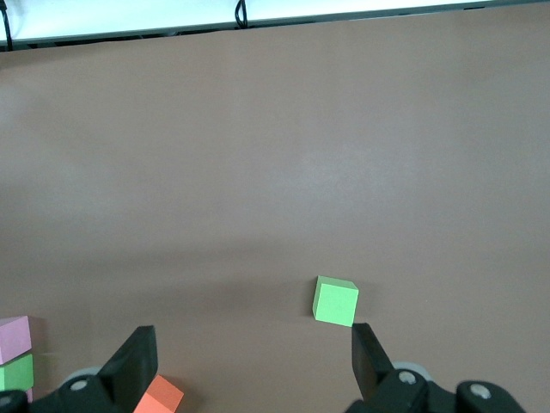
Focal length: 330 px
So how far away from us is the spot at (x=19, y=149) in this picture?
600 mm

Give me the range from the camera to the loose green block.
528 mm

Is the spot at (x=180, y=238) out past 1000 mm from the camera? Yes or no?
no

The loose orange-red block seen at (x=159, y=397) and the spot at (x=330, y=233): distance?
393 mm

